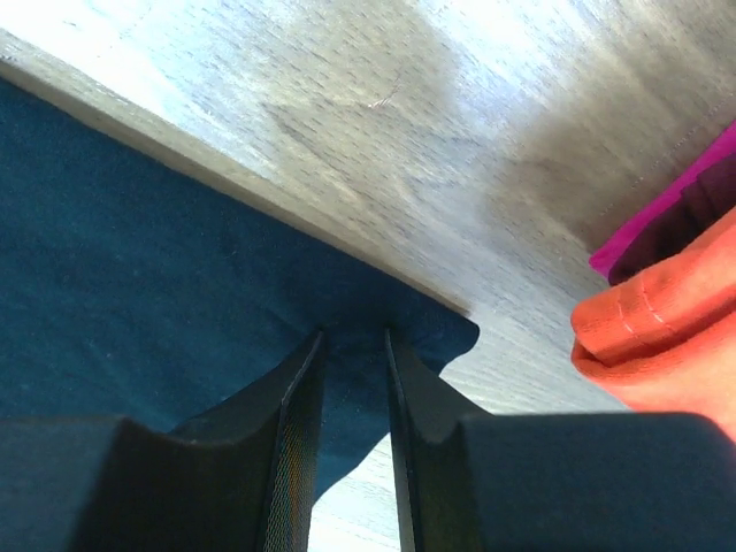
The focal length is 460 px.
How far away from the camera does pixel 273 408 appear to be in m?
0.084

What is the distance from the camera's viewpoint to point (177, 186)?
123mm

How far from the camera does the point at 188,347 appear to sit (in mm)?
152

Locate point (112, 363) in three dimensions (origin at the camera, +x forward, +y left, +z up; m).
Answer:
(0.154, 0.088, -0.029)

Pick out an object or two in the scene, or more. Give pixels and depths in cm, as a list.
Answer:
- orange cloth (656,334): 8.6 cm

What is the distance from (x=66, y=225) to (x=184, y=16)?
2.61 inches

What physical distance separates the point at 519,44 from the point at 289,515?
4.62 inches

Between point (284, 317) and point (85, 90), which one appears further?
point (284, 317)

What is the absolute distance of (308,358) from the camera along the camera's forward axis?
0.117 m

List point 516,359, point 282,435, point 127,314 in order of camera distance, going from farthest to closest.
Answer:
point 516,359 > point 127,314 > point 282,435

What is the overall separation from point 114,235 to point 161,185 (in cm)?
2.2

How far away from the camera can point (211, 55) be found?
10.8cm

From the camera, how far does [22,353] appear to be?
15.0cm

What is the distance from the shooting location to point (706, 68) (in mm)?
115

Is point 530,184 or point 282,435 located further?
point 530,184

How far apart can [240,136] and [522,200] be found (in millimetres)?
80

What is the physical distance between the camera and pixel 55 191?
0.120 metres

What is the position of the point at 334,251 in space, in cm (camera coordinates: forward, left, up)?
(13.6, 1.1, 0.8)
